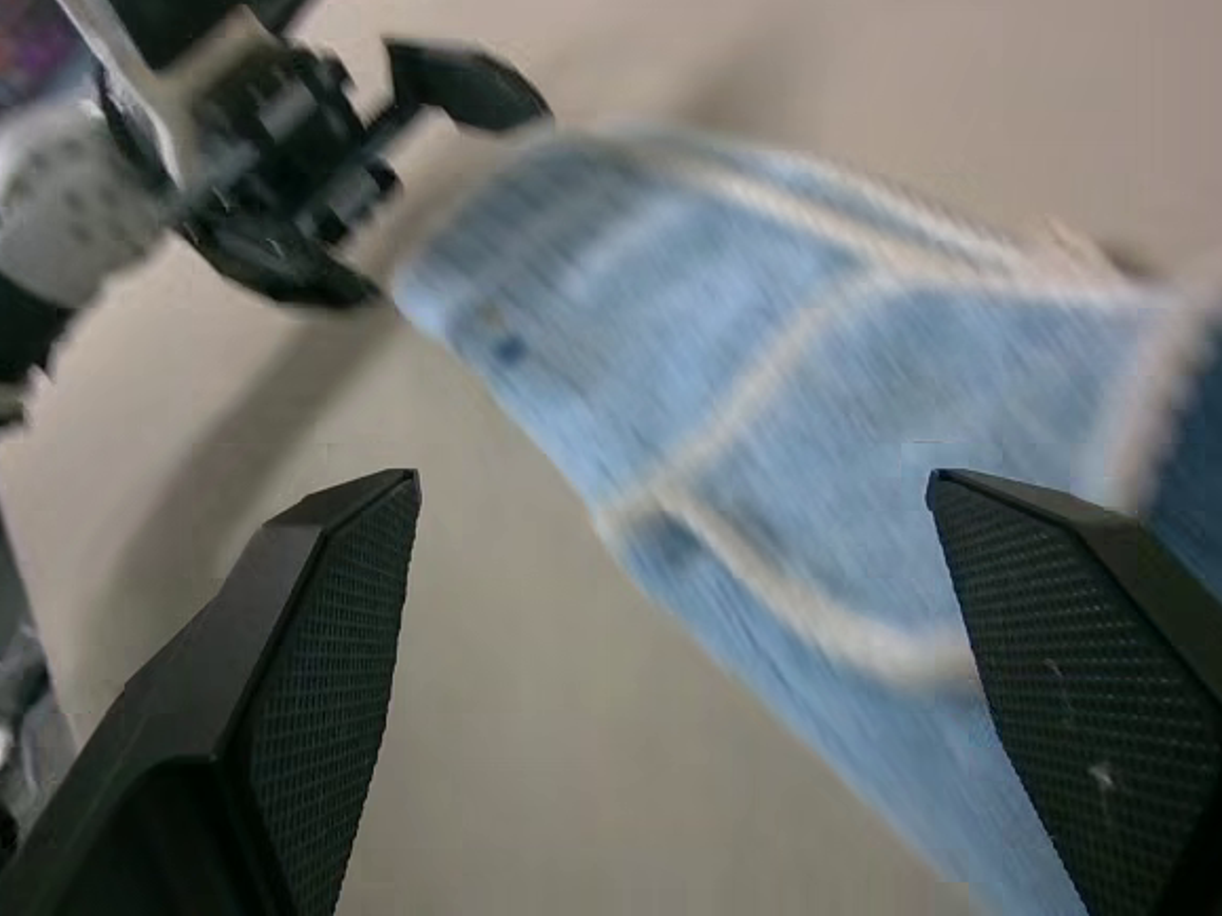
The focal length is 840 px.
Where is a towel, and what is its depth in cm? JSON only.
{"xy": [746, 340], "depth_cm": 22.6}
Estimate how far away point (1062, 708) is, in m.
0.075
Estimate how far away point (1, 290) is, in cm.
31.7
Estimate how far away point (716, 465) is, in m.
0.213
